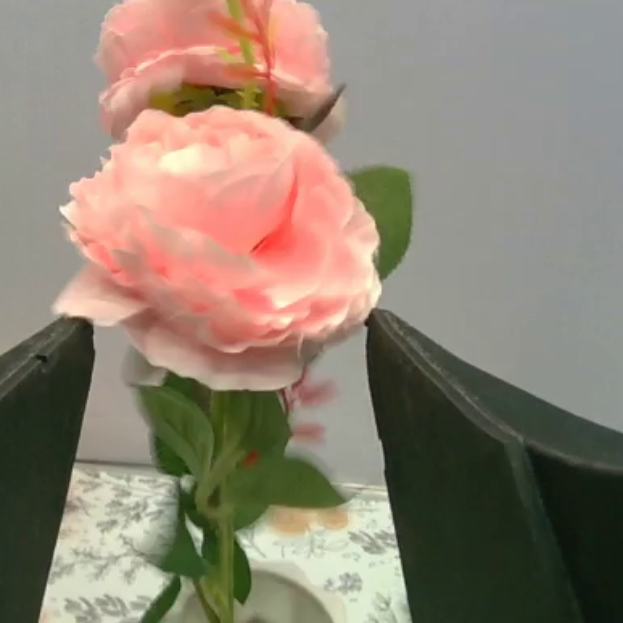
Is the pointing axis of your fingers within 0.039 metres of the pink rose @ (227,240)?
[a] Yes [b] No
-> a
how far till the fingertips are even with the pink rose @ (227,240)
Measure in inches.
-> 0.2 inches
